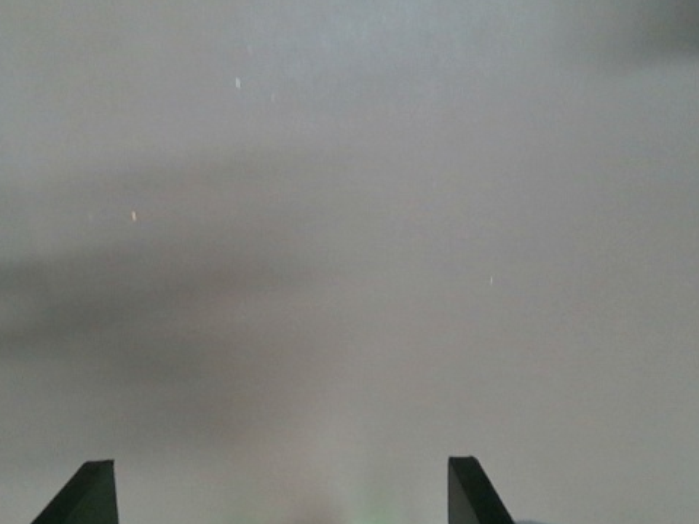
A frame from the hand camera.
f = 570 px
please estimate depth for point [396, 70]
0.558 m
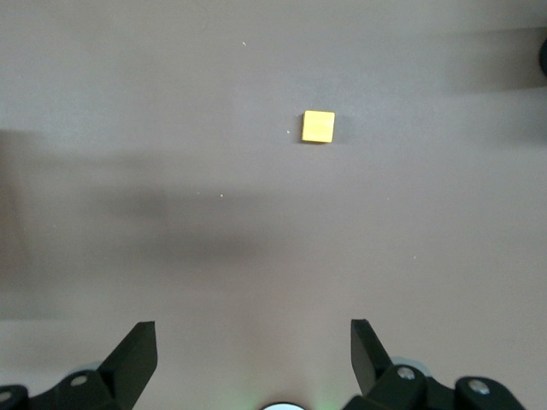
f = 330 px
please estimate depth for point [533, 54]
0.570 m
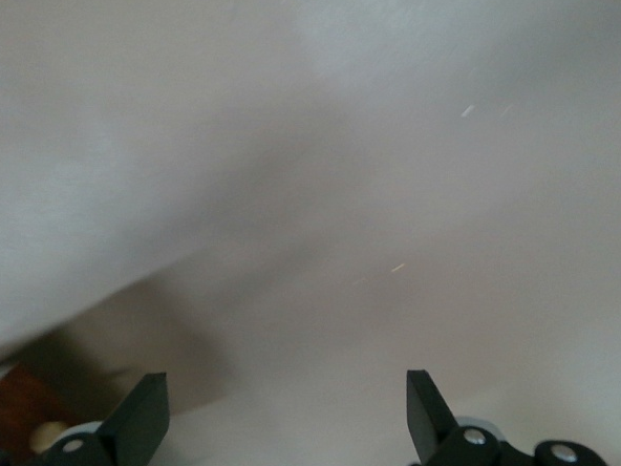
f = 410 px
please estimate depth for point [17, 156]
0.408 m
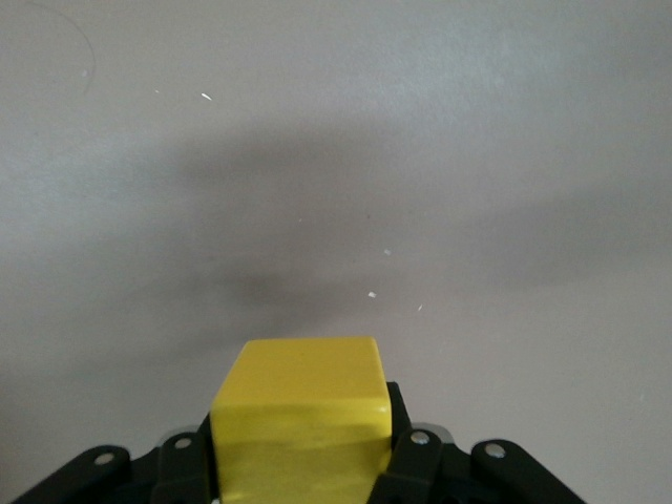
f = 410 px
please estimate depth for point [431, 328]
0.301 m
